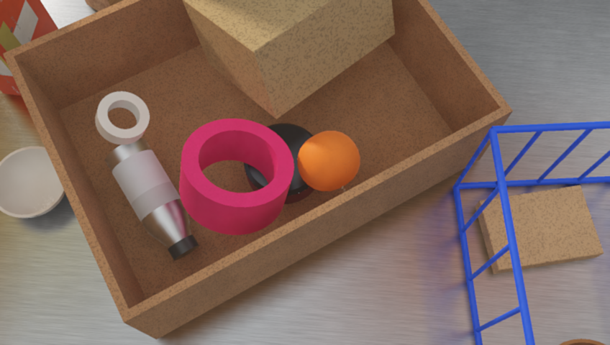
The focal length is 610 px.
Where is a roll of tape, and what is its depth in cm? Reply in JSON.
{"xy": [246, 149], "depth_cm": 62.8}
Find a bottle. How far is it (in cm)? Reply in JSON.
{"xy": [152, 196], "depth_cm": 62.0}
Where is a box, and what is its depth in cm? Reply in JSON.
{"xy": [542, 228], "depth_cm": 64.2}
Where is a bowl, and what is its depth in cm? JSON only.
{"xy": [29, 183], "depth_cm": 67.9}
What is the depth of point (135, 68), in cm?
72.0
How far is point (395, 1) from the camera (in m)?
0.676
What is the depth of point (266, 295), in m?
0.637
